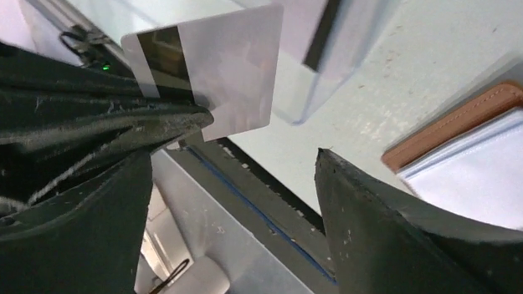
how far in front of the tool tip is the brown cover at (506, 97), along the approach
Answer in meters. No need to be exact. 0.03
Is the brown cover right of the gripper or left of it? right
